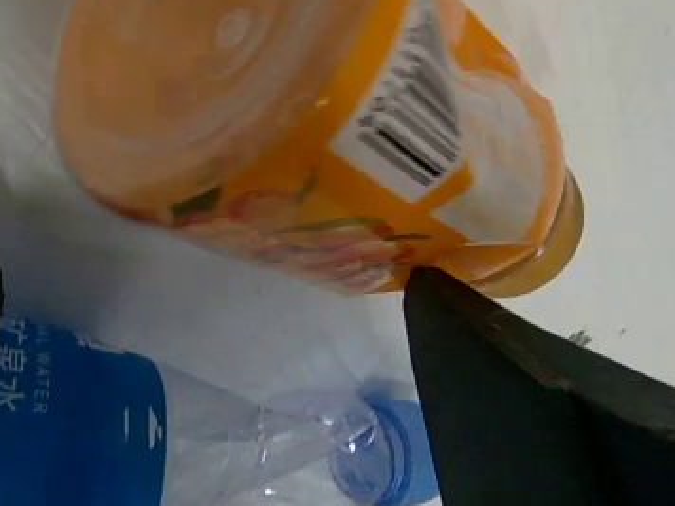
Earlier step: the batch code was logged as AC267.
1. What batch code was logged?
AC267
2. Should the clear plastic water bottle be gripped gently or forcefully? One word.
Gently
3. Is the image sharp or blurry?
Somewhat blurry
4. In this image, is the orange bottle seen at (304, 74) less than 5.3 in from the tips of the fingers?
yep
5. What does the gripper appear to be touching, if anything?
Perhaps the orange-labelled container
